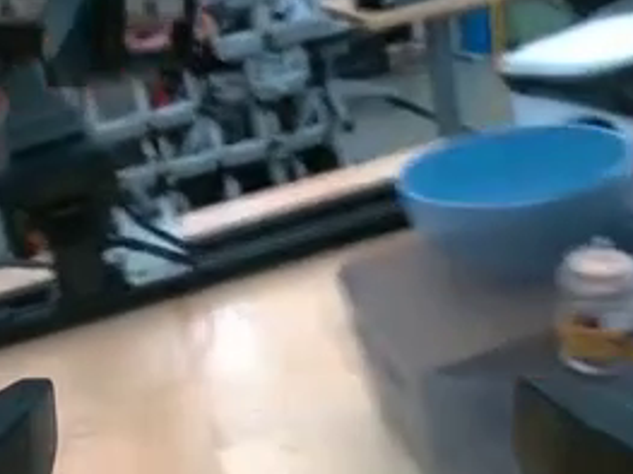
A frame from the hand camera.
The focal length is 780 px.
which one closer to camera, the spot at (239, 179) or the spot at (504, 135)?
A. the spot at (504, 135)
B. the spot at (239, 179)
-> A. the spot at (504, 135)
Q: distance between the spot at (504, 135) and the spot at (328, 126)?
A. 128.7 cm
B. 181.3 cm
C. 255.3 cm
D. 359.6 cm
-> B. 181.3 cm
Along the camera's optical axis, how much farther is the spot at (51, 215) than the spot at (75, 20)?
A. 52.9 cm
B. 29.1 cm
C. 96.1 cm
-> B. 29.1 cm
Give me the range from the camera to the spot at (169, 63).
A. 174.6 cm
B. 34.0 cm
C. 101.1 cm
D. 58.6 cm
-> B. 34.0 cm
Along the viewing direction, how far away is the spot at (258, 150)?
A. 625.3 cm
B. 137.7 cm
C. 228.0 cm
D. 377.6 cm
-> C. 228.0 cm
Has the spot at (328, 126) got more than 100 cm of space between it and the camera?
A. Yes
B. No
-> A. Yes
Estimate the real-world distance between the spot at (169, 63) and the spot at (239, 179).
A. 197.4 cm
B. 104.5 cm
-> A. 197.4 cm
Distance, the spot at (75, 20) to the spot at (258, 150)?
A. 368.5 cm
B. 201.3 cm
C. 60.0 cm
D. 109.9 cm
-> B. 201.3 cm
